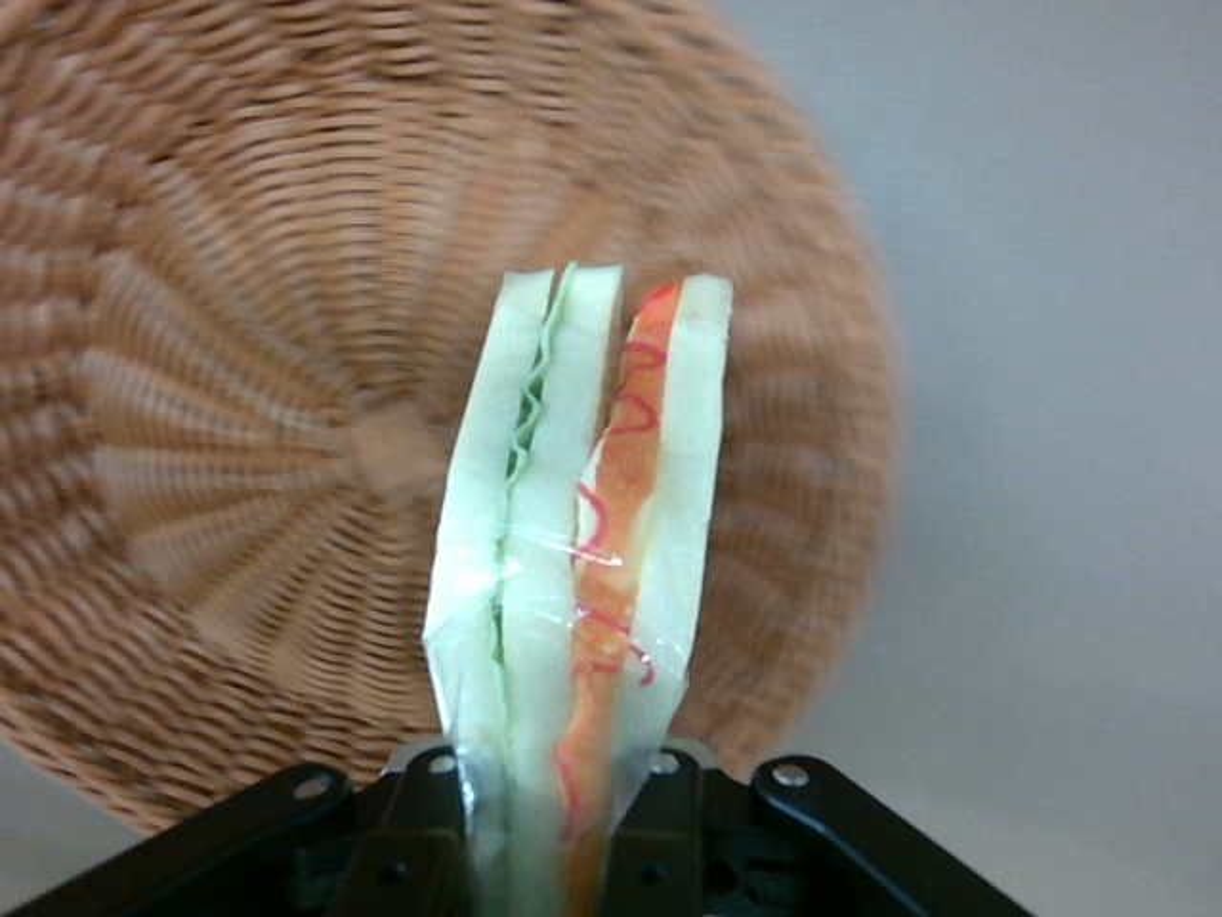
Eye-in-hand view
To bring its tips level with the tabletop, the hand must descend 10.2 cm.
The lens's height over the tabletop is 24.4 cm.
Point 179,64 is 1.8 cm above the tabletop.
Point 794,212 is 4.4 cm above the tabletop.
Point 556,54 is 2.2 cm above the tabletop.
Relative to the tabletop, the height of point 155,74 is 1.9 cm.
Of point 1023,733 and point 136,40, point 1023,733 is lower.
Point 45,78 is 3.2 cm above the tabletop.
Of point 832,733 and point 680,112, point 680,112 is higher.
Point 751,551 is 1.9 cm above the tabletop.
